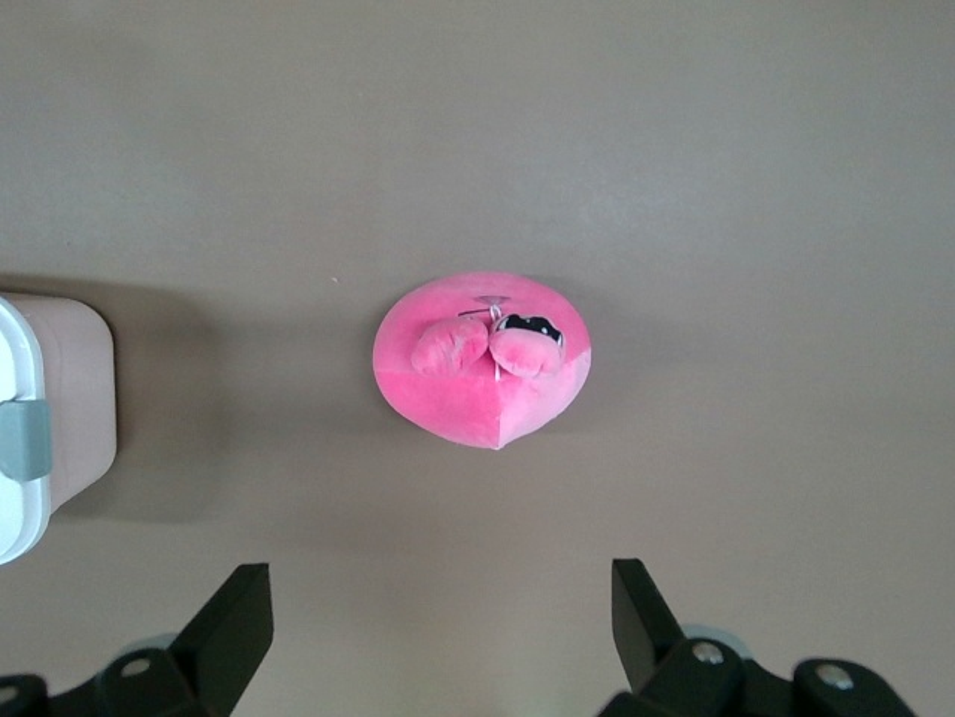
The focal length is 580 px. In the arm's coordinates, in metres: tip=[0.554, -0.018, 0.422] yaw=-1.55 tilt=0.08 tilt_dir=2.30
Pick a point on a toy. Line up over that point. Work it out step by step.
Toy: at (482, 354)
Where the gripper would land: (485, 381)
Error right in the image ~ -0.001 m
Error up in the image ~ 0.023 m
Image right, in the arm's axes = (cos(yaw), sin(yaw)) = (cos(-1.55), sin(-1.55)) = (0.021, -1.000)
Image up, in the arm's axes = (-sin(yaw), cos(yaw)) = (1.000, 0.021)
Move = error right * image right + error up * image up = -0.001 * (0.021, -1.000) + 0.023 * (1.000, 0.021) = (0.023, 0.001) m
Target = tip + move = (0.554, -0.018) + (0.023, 0.001) = (0.577, -0.017) m
Length of the move = sqrt(0.023**2 + 0.001**2) = 0.023 m
Lined up before the move (within 0.02 m)? 0.023 >= 0.02, so no
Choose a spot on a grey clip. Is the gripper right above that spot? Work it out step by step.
Grey clip: at (24, 418)
Where the gripper would land: (485, 381)
Error right in the image ~ -0.348 m
Error up in the image ~ -0.025 m
Image right, in the arm's axes = (cos(yaw), sin(yaw)) = (cos(-1.55), sin(-1.55)) = (0.021, -1.000)
Image up, in the arm's axes = (-sin(yaw), cos(yaw)) = (1.000, 0.021)
Move = error right * image right + error up * image up = -0.348 * (0.021, -1.000) + (-0.025) * (1.000, 0.021) = (-0.032, 0.347) m
Target = tip + move = (0.554, -0.018) + (-0.032, 0.347) = (0.522, 0.329) m
Length of the move = sqrt((-0.032)**2 + 0.347**2) = 0.348 m
Lined up (within 0.02 m)? 0.348 >= 0.02, so no
